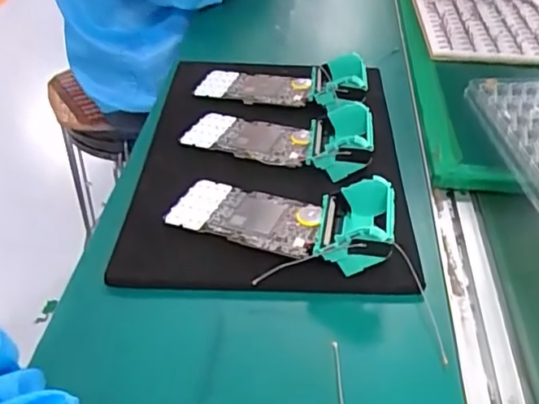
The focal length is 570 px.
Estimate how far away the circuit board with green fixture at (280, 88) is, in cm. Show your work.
Edges: (194, 95), (367, 74)
True size ≈ 19.9 cm
Size in pixels = √((367 - 194)² + (95 - 74)²) = 174 px
Depth = focal length × true size / size in pixels = 570 × 19.9 / 174 = 65.2 cm
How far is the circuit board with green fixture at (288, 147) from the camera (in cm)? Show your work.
Edges: (179, 142), (373, 130)
True size ≈ 19.6 cm
Size in pixels = √((373 - 179)² + (142 - 130)²) = 194 px
Depth = focal length × true size / size in pixels = 570 × 19.6 / 194 = 57.6 cm
